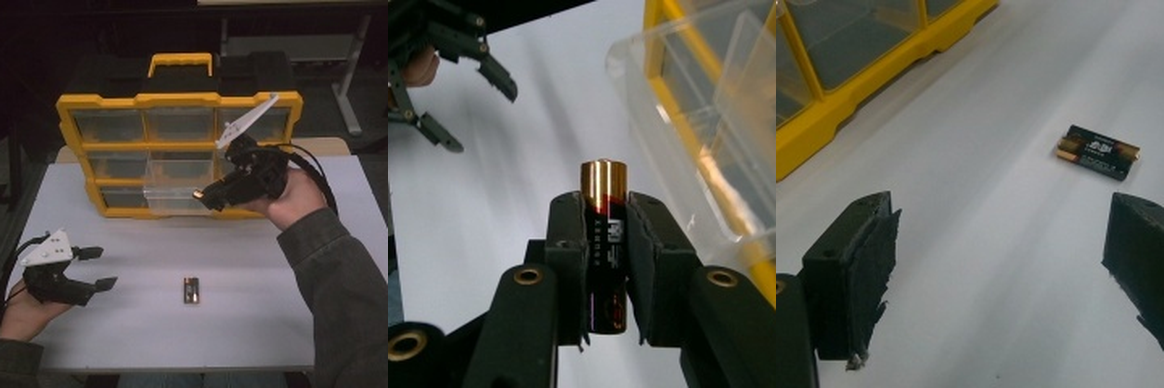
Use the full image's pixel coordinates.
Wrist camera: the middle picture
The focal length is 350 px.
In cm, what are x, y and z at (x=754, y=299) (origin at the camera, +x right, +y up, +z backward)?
(3.0, -1.9, -6.3)

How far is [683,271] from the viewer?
73 mm

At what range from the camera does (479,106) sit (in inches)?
16.95

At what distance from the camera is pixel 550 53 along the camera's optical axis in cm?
46.3

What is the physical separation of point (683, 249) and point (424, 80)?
332mm

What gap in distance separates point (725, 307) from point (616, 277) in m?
0.039

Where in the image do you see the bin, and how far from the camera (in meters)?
(744, 122), 0.251 meters

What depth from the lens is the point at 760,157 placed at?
0.250m

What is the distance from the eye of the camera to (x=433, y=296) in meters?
0.328

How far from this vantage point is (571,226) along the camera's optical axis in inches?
3.26

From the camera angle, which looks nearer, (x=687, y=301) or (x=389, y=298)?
(x=687, y=301)

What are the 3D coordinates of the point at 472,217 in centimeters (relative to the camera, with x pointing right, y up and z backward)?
(-11.4, -2.4, -36.3)

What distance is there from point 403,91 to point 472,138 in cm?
14.7

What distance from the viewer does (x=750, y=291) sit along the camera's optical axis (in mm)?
65

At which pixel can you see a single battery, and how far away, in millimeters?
(604, 243), 98 millimeters

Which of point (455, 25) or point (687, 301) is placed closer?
point (687, 301)

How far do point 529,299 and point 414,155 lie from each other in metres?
0.390

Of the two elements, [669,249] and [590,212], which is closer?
[669,249]

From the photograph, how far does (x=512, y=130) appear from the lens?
411mm
